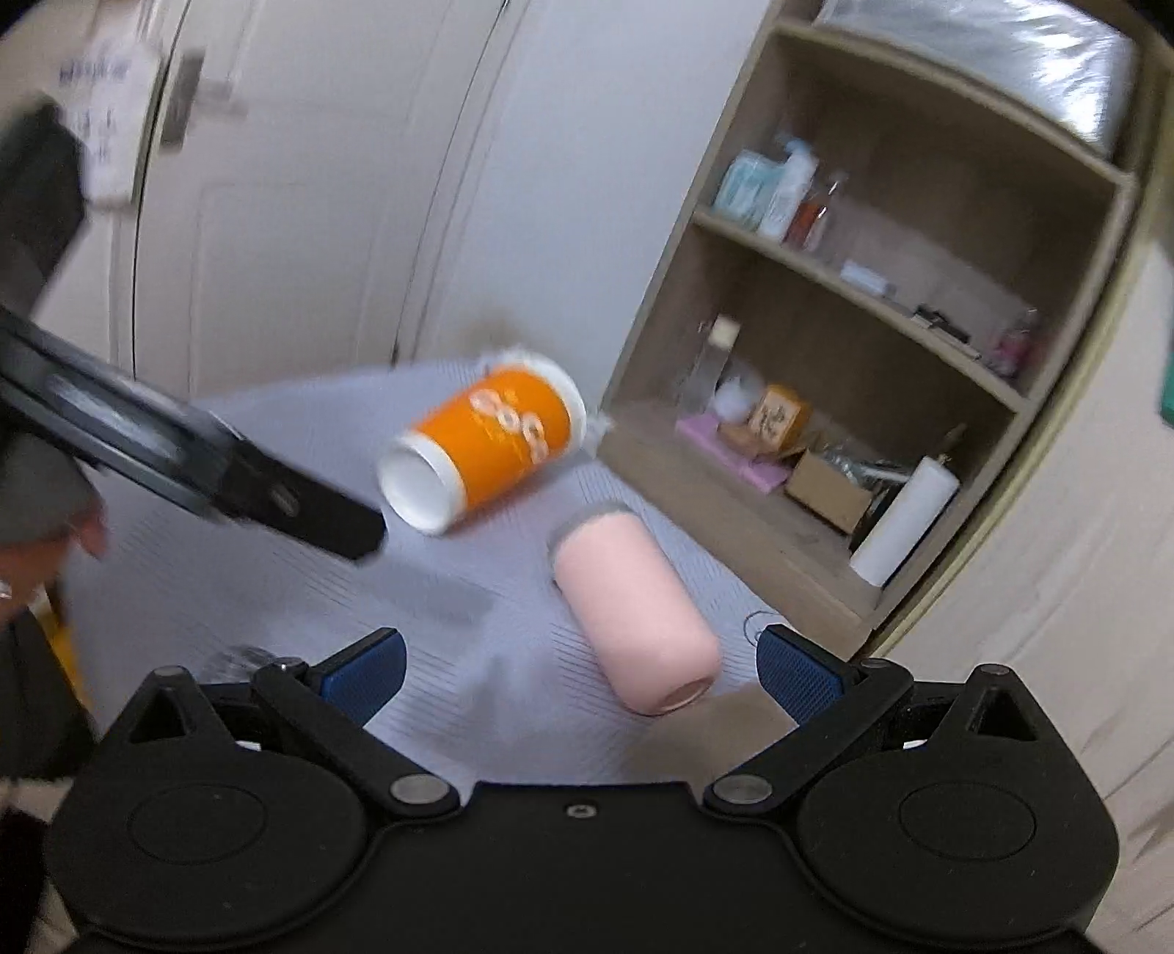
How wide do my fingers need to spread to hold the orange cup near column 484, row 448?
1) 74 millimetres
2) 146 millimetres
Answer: 1) 74 millimetres
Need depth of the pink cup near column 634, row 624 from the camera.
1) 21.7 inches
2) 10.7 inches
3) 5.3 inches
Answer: 2) 10.7 inches
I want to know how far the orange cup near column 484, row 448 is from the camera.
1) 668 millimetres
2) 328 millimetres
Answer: 2) 328 millimetres
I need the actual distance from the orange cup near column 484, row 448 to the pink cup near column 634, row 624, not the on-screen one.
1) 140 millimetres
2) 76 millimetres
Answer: 1) 140 millimetres
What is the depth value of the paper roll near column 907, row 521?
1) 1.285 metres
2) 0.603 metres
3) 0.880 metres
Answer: 2) 0.603 metres
